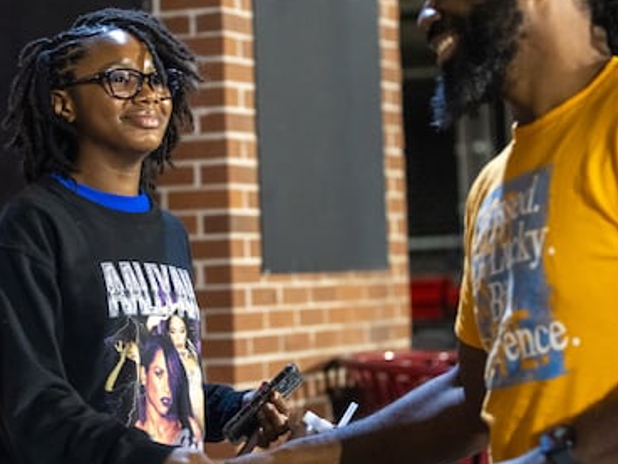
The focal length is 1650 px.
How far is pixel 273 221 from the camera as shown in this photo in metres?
5.77

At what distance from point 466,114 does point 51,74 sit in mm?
1276

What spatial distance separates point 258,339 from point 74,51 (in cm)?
219

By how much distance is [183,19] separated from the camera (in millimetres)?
5643

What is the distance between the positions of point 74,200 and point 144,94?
0.29 meters

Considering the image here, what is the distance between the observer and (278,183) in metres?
5.82

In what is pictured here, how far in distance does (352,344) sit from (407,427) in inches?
127

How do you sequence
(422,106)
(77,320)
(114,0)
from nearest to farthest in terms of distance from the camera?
(77,320), (114,0), (422,106)

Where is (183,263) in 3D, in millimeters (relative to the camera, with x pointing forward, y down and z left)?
(3607, 70, 274)

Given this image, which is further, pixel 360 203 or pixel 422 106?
pixel 422 106

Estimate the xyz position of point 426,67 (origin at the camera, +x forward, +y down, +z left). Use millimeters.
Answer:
(21823, -2159, -1541)

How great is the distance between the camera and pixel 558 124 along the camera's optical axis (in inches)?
99.5

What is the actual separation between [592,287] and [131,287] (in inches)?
49.2

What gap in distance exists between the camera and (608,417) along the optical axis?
230 cm

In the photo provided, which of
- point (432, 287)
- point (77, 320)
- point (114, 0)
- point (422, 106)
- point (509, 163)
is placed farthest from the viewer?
point (422, 106)

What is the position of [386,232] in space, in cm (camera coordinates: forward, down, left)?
(651, 0, -30)

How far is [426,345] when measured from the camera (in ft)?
49.2

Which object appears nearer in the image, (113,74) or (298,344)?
(113,74)

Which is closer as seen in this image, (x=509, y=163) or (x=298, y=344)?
(x=509, y=163)

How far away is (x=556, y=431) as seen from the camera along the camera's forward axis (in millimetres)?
2330

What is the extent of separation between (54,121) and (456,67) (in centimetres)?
128

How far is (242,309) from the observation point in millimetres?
5586

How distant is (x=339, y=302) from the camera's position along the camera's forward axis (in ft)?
20.2
